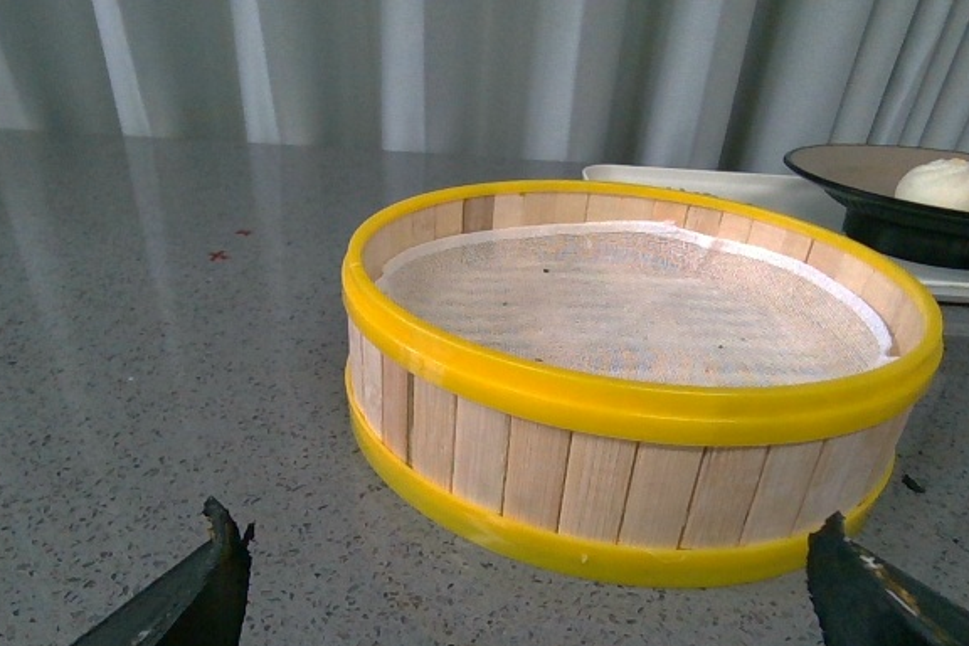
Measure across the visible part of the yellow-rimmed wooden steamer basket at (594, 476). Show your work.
True span ≈ 17.6 cm
Edge pixels: (351, 346), (904, 422)
Apparent span = √((904 − 351)² + (422 − 346)²) = 558 px
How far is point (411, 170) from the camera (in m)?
0.659
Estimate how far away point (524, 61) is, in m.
0.697
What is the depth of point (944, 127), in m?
0.684
